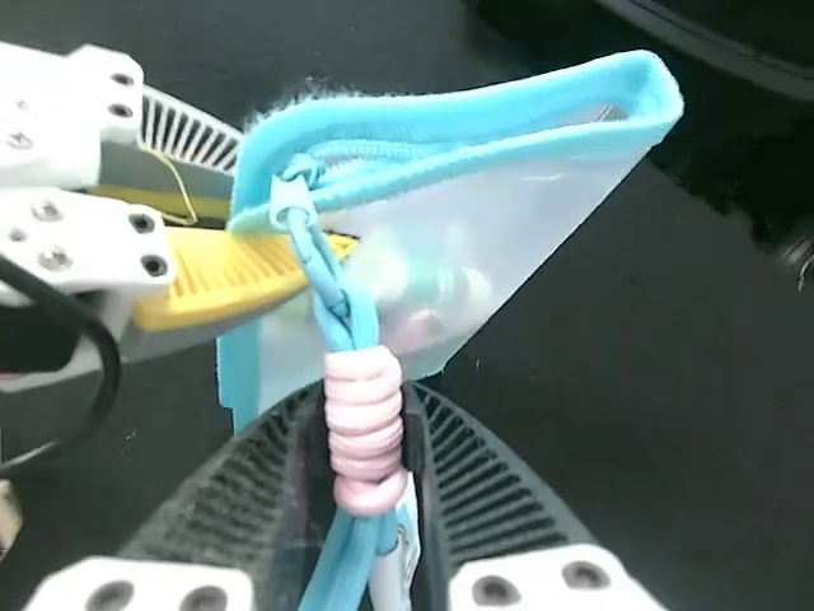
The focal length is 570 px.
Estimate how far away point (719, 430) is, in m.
0.35
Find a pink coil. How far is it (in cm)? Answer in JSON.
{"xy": [366, 427], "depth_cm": 12.0}
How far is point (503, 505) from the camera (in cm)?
9.5
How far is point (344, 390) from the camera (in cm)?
12.2
